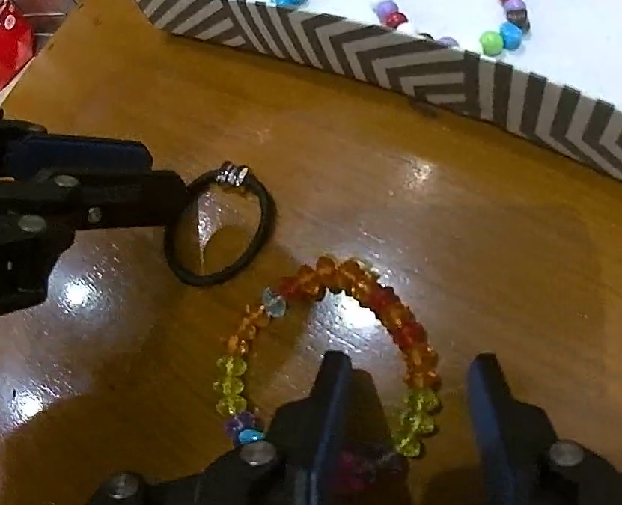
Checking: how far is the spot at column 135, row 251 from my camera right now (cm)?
17.6 cm

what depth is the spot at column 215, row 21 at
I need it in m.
0.181 m

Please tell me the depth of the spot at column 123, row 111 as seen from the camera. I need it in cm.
21.3 cm

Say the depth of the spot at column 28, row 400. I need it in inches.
6.8 in

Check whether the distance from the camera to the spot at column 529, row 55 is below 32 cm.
Yes

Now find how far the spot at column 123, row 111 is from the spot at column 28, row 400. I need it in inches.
5.7 in

